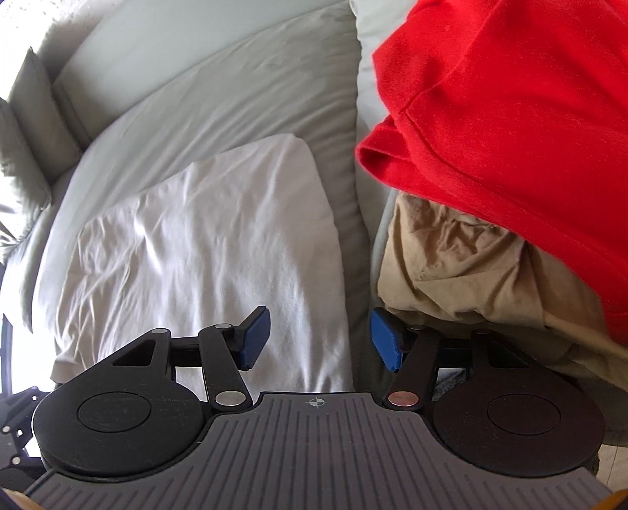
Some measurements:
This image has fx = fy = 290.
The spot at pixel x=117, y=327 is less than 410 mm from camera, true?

yes

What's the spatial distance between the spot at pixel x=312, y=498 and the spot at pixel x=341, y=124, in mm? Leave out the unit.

261

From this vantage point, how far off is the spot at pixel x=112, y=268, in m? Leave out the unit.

0.290

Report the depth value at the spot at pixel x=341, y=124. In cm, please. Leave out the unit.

24.4

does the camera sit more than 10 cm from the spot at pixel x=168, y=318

yes

